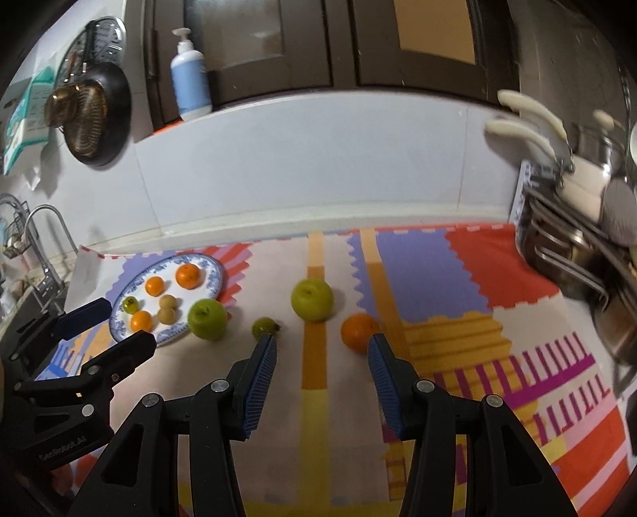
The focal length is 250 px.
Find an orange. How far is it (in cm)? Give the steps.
Location: (359, 327)
Edges: (349, 347), (369, 315)
Size in the image = sqrt((369 - 349)^2 + (347 - 315)^2) = 38 px
True size: about 3.8 cm
Depth = focal length * true size / size in the image = 250 * 3.8 / 38 = 25.0 cm
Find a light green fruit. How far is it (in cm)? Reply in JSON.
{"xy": [206, 315], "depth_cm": 24.9}
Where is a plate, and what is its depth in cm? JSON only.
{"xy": [164, 268], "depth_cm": 39.2}
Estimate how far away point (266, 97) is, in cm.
33.4
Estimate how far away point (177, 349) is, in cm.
25.7
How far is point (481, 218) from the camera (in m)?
0.386
